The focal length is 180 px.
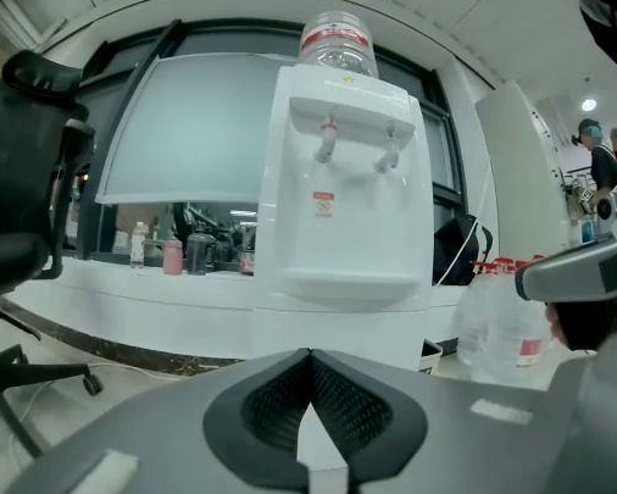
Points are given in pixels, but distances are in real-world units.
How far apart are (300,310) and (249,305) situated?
41.4 centimetres

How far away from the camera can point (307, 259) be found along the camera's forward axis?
0.936 ft

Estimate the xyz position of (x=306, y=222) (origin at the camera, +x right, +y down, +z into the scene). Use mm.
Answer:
(-3, -39, 290)

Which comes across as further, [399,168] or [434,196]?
[434,196]

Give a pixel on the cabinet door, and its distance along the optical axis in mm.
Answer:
[343, 320], 257 mm

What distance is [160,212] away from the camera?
915 millimetres

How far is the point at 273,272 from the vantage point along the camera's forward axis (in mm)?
250

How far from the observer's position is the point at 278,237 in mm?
262

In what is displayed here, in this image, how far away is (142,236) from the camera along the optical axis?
698mm

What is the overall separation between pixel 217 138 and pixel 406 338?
125.5cm

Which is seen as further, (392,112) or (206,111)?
(206,111)

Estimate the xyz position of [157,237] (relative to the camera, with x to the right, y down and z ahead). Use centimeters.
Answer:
(-88.8, -7.4, 91.3)

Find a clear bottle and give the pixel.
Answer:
(338, 43)

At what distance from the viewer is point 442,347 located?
29.58 inches

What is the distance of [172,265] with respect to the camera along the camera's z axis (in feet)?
2.065

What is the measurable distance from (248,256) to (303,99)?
57.9cm

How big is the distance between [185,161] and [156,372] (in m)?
1.065

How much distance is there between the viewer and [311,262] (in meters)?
0.286

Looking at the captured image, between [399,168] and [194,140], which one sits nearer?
[399,168]
